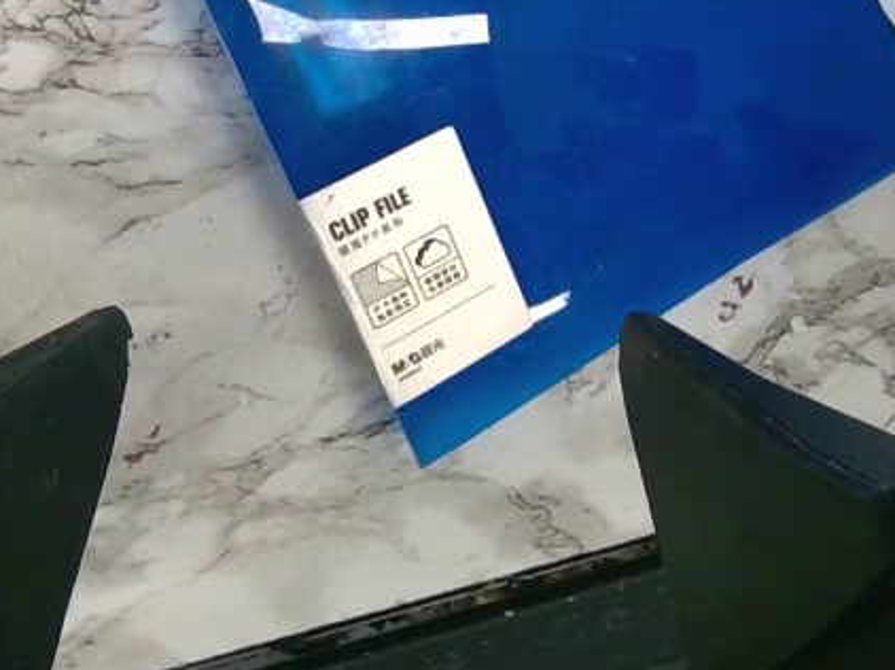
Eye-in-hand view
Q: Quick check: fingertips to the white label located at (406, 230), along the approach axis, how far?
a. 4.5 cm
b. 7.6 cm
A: b
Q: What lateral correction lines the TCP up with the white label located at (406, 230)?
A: Right 0.6 cm
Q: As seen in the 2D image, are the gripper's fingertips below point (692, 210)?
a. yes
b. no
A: a
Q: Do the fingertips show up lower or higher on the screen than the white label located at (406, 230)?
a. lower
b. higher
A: a
